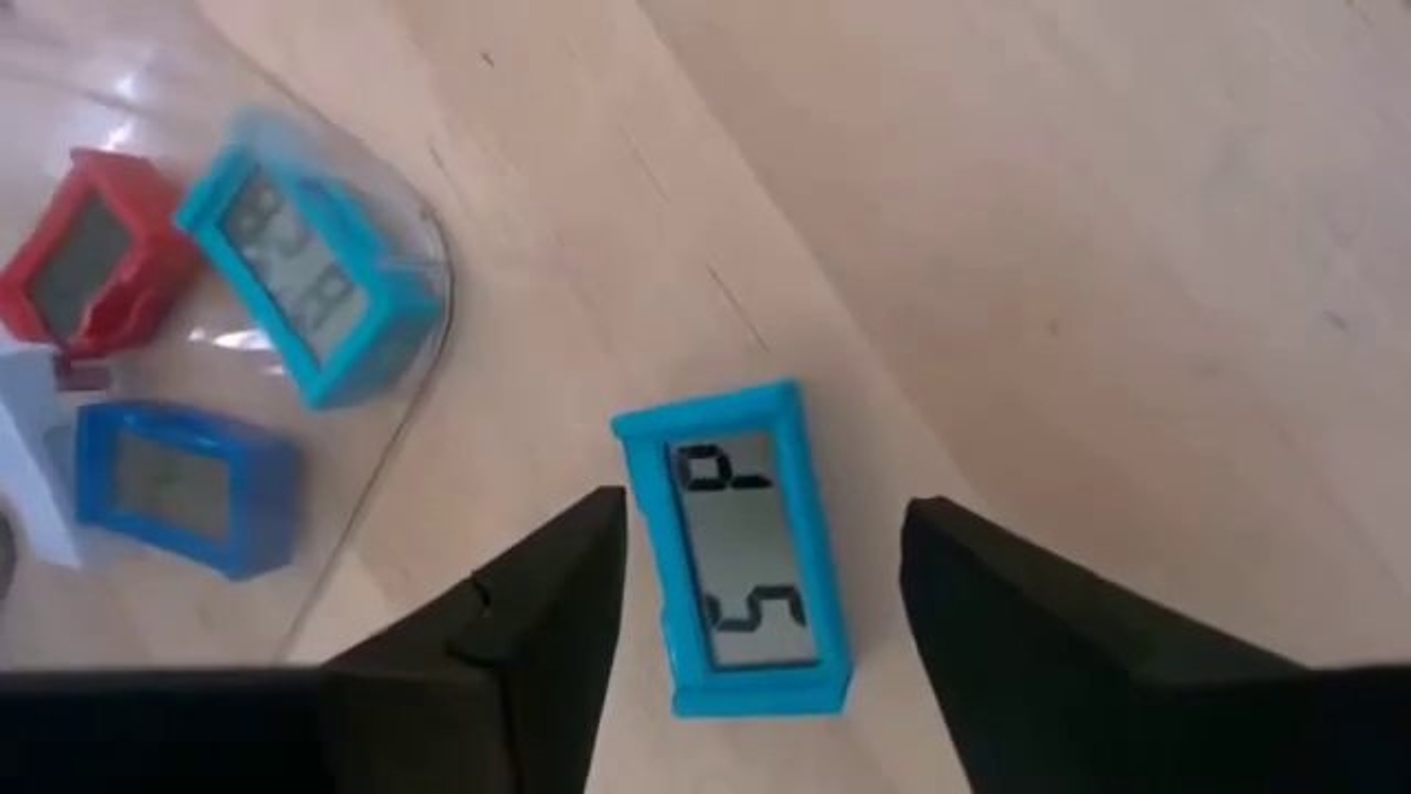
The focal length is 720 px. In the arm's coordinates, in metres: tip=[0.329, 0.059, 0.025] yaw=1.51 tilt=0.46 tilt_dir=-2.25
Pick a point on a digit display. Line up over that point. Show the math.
Digit display: at (722, 466)
Spot straight below the gripper: (810, 479)
Gap right in the picture ≈ -0.016 m
Gap up in the picture ≈ 0.002 m
Picture right, in the arm's axes = (cos(yaw), sin(yaw)) = (cos(1.51), sin(1.51)) = (0.061, 0.998)
Picture up, in the arm's axes = (-sin(yaw), cos(yaw)) = (-0.998, 0.061)
Move = gap right × picture right + gap up × picture up = -0.016 × (0.061, 0.998) + 0.002 × (-0.998, 0.061) = (-0.003, -0.016) m
Target = tip + move = (0.329, 0.059) + (-0.003, -0.016) = (0.326, 0.043) m
Length of the move = √((-0.003)² + (-0.016)²) = 0.016 m
Lined up before the move (within 0.02 m)? 0.016 < 0.02, so yes
